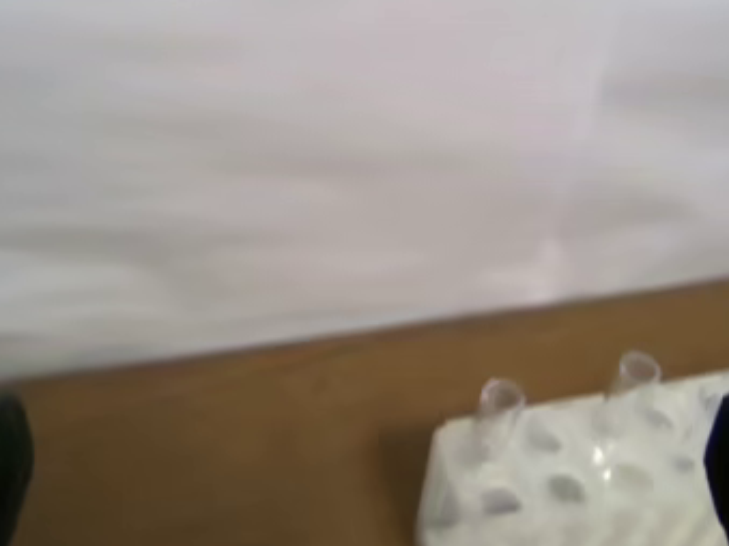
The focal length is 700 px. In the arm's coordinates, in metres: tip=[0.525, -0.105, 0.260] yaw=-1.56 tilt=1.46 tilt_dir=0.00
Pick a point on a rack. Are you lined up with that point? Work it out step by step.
Rack: pixel (616, 469)
Where the gripper would land if lowered straight down: below the image
Error right in the image ≈ 0.104 m
Error up in the image ≈ 0.117 m
Image right, in the arm's axes = (cos(yaw), sin(yaw)) = (cos(-1.56), sin(-1.56)) = (0.011, -1.000)
Image up, in the arm's axes = (-sin(yaw), cos(yaw)) = (1.000, 0.011)
Move = error right * image right + error up * image up = 0.104 * (0.011, -1.000) + 0.117 * (1.000, 0.011) = (0.118, -0.103) m
Goal = tip + move = (0.525, -0.105) + (0.118, -0.103) = (0.643, -0.208) m
Distance to move = sqrt(0.118^2 + (-0.103)^2) = 0.157 m
Lined up (within 0.02 m)? 0.157 >= 0.02, so no
